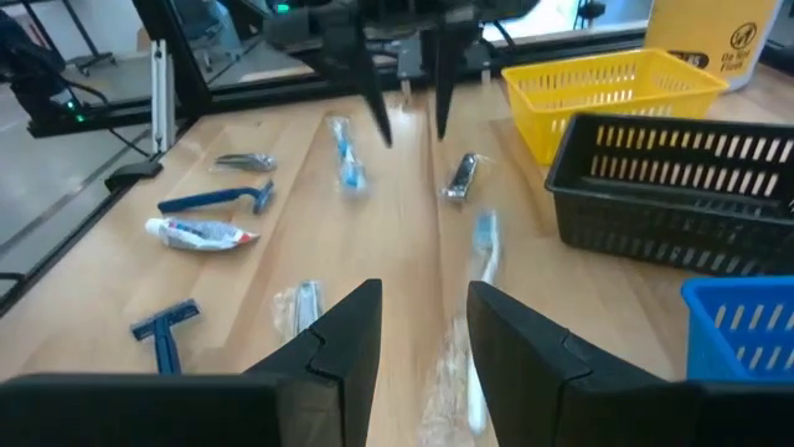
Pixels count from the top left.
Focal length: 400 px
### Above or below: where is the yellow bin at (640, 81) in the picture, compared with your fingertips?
Above

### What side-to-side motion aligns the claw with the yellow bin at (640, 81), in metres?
0.236 metres to the right

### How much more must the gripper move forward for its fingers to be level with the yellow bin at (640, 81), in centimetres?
32.8 centimetres

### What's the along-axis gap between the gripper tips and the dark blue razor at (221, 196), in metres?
0.264 metres

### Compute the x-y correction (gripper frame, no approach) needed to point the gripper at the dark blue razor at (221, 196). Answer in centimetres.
17.1 centimetres to the left / 5.0 centimetres down

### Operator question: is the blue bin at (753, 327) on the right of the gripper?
Yes

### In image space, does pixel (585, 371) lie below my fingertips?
Yes

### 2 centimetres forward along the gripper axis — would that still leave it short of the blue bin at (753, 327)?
Yes

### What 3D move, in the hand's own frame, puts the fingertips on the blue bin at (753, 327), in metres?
0.145 metres to the right / 0.045 metres down / 0.050 metres forward

